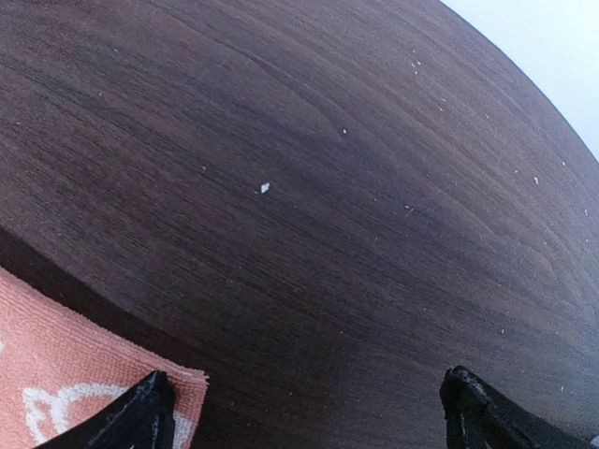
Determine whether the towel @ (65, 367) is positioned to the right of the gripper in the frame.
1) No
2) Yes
1
